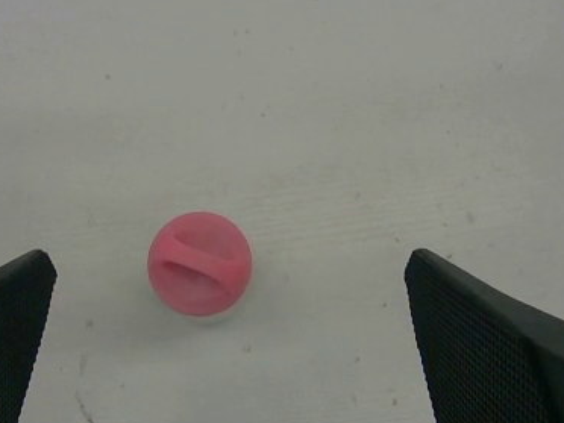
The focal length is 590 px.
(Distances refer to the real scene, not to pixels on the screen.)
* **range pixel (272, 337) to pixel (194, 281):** 13.4 centimetres.
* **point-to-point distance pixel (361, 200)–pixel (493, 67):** 12.9 centimetres.
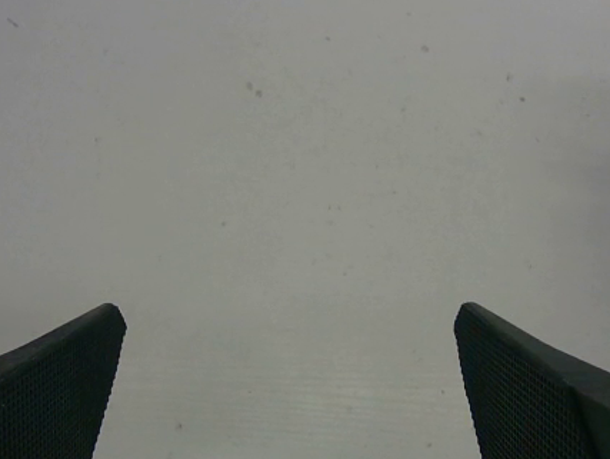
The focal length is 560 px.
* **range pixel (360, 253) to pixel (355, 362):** 8.7 centimetres.
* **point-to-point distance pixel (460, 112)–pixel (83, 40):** 34.4 centimetres.
